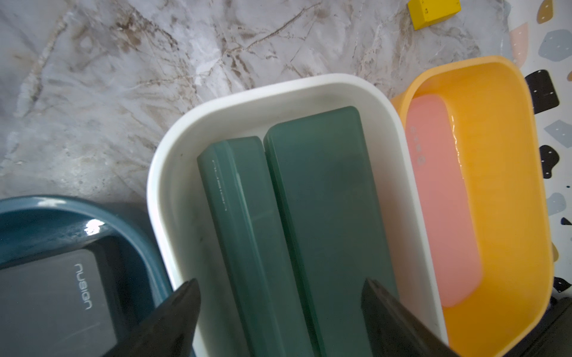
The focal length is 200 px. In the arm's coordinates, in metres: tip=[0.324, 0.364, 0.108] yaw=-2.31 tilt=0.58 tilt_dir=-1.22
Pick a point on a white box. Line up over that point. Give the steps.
White box: pixel (173, 185)
Going straight down, the gripper lands at: (274, 276)
Gap right in the image ≈ -0.055 m
Gap up in the image ≈ 0.047 m
Image right, in the arm's axes = (cos(yaw), sin(yaw)) = (cos(-2.31), sin(-2.31)) = (-0.674, -0.739)
Image up, in the arm's axes = (-sin(yaw), cos(yaw)) = (0.739, -0.674)
Move = gap right · image right + gap up · image up = -0.055 · (-0.674, -0.739) + 0.047 · (0.739, -0.674) = (0.072, 0.009) m
Goal = tip + move = (0.324, 0.364) + (0.072, 0.009) = (0.396, 0.373) m
Length of the move = √(0.072² + 0.009²) = 0.073 m
Lined up before moving (within 0.02 m)? 0.073 ≥ 0.02, so no
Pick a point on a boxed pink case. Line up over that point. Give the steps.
Boxed pink case: pixel (440, 200)
Going straight down, the gripper lands at: (274, 276)
Gap right in the image ≈ 0.194 m
Gap up in the image ≈ 0.033 m
Image right, in the arm's axes = (cos(yaw), sin(yaw)) = (cos(-2.31), sin(-2.31)) = (-0.674, -0.739)
Image up, in the arm's axes = (-sin(yaw), cos(yaw)) = (0.739, -0.674)
Move = gap right · image right + gap up · image up = 0.194 · (-0.674, -0.739) + 0.033 · (0.739, -0.674) = (-0.106, -0.166) m
Goal = tip + move = (0.324, 0.364) + (-0.106, -0.166) = (0.218, 0.198) m
Length of the move = √((-0.106)² + (-0.166)²) = 0.197 m
Lined up before moving (within 0.02 m)? 0.197 ≥ 0.02, so no
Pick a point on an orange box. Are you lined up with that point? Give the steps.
Orange box: pixel (511, 154)
Going straight down, the gripper lands at: (274, 276)
Gap right in the image ≈ 0.254 m
Gap up in the image ≈ 0.079 m
Image right, in the arm's axes = (cos(yaw), sin(yaw)) = (cos(-2.31), sin(-2.31)) = (-0.674, -0.739)
Image up, in the arm's axes = (-sin(yaw), cos(yaw)) = (0.739, -0.674)
Move = gap right · image right + gap up · image up = 0.254 · (-0.674, -0.739) + 0.079 · (0.739, -0.674) = (-0.113, -0.241) m
Goal = tip + move = (0.324, 0.364) + (-0.113, -0.241) = (0.211, 0.123) m
Length of the move = √((-0.113)² + (-0.241)²) = 0.266 m
Lined up (within 0.02 m)? 0.266 ≥ 0.02, so no
